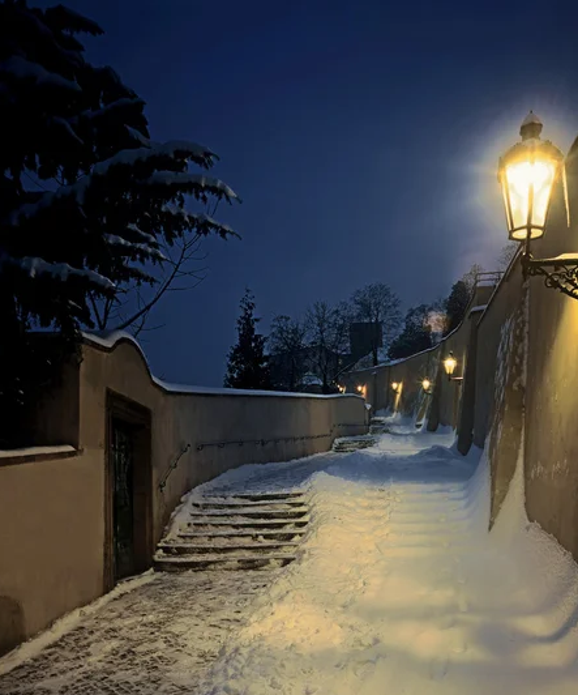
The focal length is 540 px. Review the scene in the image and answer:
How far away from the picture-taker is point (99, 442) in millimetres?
6694

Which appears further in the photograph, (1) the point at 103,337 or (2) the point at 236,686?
(1) the point at 103,337

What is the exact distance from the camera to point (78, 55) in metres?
8.10

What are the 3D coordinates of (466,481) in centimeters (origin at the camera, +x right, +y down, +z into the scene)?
(344, 259, 1042)

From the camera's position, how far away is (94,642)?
522cm

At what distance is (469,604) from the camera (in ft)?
15.6

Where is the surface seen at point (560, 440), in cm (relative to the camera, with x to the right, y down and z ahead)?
(254, 87, 501)

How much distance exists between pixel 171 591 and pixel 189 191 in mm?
4885

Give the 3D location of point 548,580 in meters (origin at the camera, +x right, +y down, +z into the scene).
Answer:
(2.14, 1.92, 4.42)

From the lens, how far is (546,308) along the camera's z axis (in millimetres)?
6168

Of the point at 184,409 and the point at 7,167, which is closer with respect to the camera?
the point at 7,167

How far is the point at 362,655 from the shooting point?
161 inches

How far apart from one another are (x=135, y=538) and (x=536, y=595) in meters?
5.69

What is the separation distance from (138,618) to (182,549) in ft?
7.74

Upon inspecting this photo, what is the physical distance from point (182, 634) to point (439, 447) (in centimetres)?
1171

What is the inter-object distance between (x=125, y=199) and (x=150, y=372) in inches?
117

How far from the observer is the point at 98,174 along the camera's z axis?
5.97 meters

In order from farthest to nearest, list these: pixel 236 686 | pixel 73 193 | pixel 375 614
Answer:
pixel 73 193
pixel 375 614
pixel 236 686

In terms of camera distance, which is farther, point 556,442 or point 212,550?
point 212,550

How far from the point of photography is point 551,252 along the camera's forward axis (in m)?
6.21

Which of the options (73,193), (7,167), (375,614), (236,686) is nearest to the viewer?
(236,686)

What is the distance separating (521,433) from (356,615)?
11.9 ft

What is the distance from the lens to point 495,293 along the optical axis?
12848 mm
